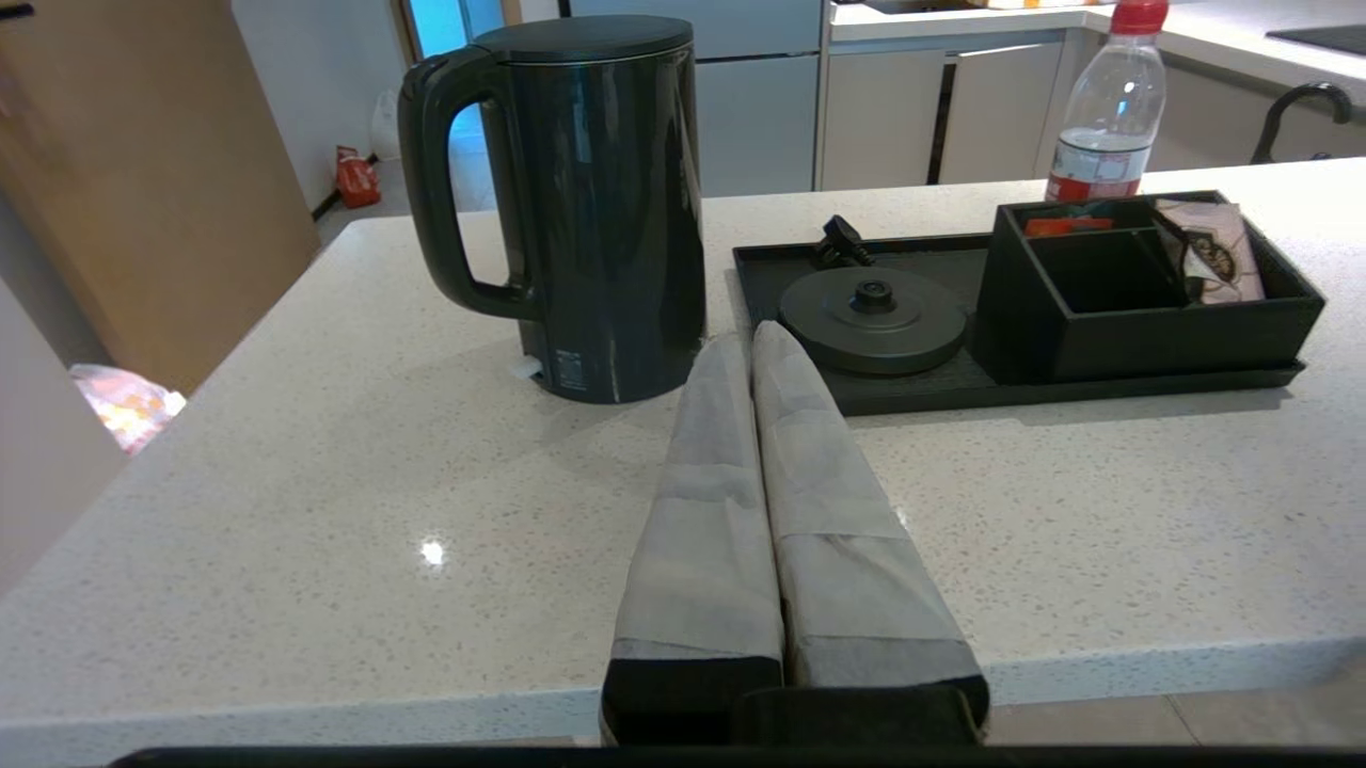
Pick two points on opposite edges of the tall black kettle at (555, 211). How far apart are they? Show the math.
Real size ≈ 17.4 cm
Edges: (414, 218), (699, 205)
Size in pixels = √((699 − 414)² + (218 − 205)²) = 285 px
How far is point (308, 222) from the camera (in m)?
2.767
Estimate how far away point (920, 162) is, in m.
1.988
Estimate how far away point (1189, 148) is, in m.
1.493
